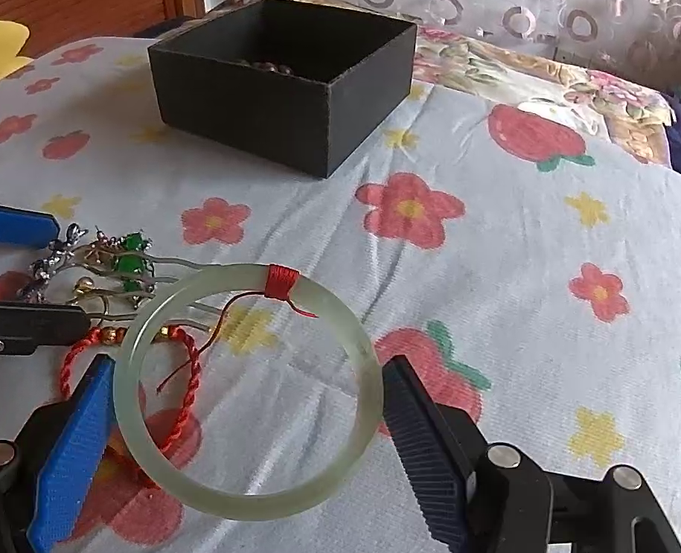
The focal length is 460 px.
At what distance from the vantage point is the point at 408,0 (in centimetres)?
174.4

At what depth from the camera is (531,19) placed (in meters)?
1.617

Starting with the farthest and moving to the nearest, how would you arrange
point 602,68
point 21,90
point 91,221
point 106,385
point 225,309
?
point 602,68 → point 21,90 → point 91,221 → point 225,309 → point 106,385

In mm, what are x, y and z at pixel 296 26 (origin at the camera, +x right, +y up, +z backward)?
(-26, 184, -303)

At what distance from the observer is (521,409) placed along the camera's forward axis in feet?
0.520

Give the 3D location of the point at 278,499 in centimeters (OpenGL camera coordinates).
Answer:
(-1.3, -5.5, -10.3)

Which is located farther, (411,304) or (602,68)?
(602,68)

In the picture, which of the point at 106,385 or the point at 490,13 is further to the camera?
the point at 490,13

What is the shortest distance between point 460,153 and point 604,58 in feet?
6.335

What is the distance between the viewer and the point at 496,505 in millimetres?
70

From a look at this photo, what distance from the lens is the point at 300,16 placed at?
0.978 ft

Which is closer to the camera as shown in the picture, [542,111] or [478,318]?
[478,318]

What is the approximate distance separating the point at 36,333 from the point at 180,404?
5.8cm

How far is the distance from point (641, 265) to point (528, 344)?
0.102 m

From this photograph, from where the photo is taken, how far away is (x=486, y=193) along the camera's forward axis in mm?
243

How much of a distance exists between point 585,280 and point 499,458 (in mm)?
160

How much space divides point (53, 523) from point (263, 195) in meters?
0.190

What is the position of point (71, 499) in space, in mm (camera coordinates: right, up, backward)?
(-50, -45, -70)

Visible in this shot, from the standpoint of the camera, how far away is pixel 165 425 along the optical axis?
144mm

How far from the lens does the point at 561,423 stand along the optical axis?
155mm

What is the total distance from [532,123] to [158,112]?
26.7 cm

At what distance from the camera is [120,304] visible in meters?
0.177

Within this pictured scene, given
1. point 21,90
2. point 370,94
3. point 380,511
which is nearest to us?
point 380,511
